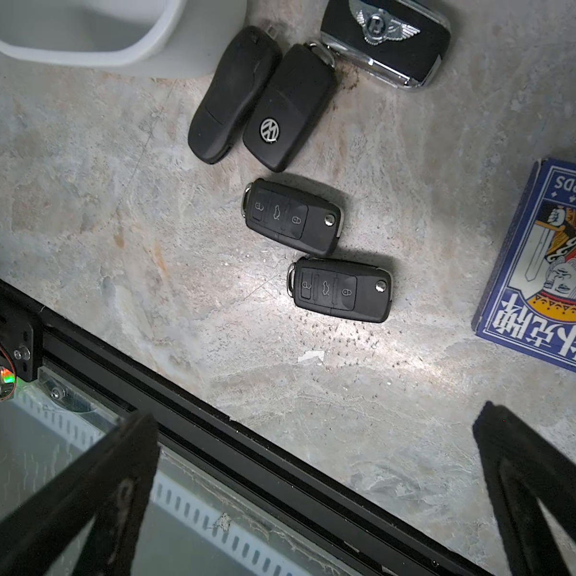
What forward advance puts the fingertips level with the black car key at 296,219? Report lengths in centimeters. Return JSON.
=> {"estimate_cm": 13.8}
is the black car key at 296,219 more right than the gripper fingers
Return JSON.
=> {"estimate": false}
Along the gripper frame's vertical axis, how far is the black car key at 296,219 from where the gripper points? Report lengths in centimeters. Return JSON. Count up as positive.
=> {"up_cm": 3.2}
